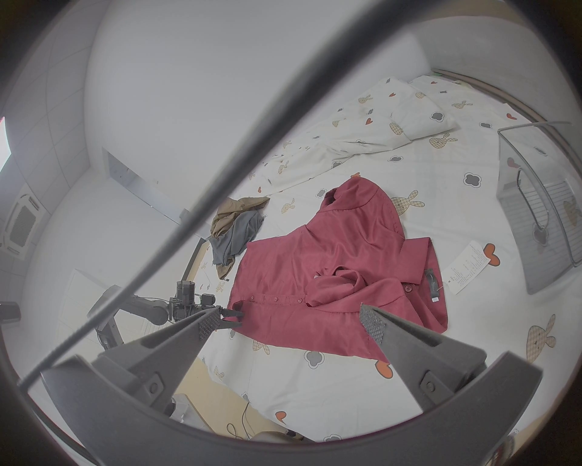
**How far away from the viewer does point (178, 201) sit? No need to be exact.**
191cm.

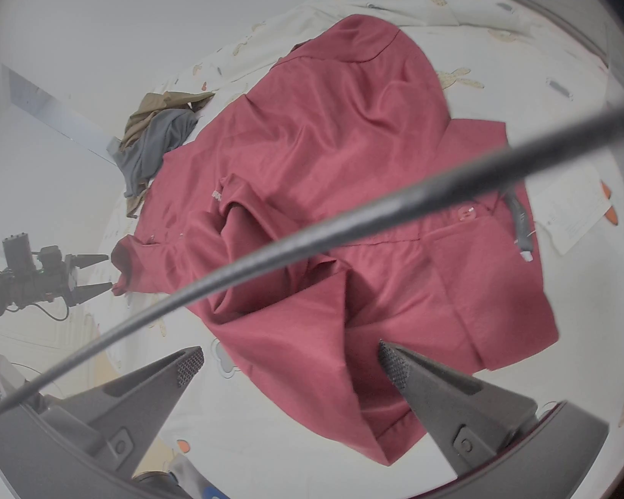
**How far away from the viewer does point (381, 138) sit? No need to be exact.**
17cm.

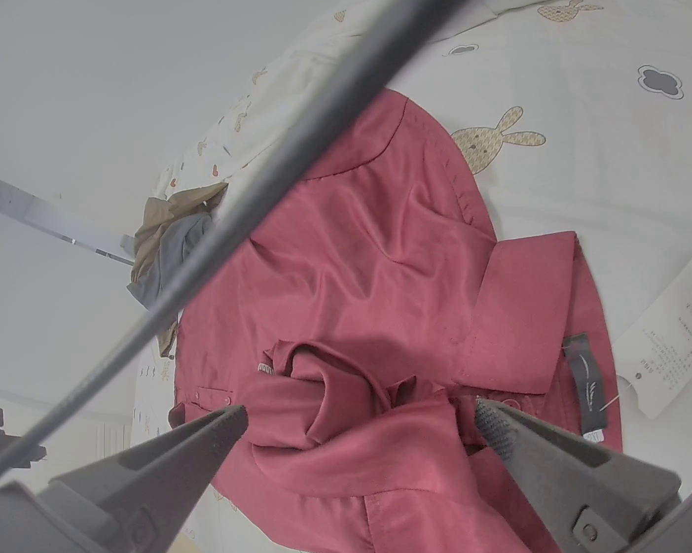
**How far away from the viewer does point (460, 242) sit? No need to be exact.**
15cm.

